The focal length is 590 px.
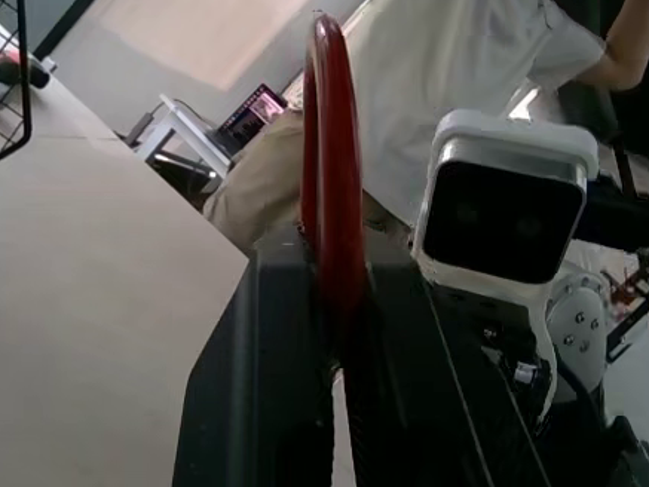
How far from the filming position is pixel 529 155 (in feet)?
0.598

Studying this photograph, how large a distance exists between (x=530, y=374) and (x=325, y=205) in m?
0.135

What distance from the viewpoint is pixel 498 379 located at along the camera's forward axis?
68 mm

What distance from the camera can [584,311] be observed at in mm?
329

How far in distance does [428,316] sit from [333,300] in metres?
0.012

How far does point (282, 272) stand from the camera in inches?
3.00

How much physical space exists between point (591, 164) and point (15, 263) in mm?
266

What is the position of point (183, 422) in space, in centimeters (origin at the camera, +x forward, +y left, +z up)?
(6.4, 1.5, -2.0)

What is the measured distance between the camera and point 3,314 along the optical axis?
25.5 cm

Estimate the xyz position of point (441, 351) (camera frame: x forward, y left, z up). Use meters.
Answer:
(0.069, -0.013, -0.012)

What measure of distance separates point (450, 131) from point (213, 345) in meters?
0.142

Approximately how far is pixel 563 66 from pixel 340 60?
3.575ft

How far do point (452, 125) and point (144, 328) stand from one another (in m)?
0.233

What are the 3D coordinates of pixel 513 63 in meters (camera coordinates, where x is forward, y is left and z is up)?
(0.998, -0.316, 0.305)

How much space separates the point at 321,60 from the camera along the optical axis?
0.259 feet

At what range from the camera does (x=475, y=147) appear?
18.4cm

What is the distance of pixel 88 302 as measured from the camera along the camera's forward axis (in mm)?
321

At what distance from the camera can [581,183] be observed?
177mm
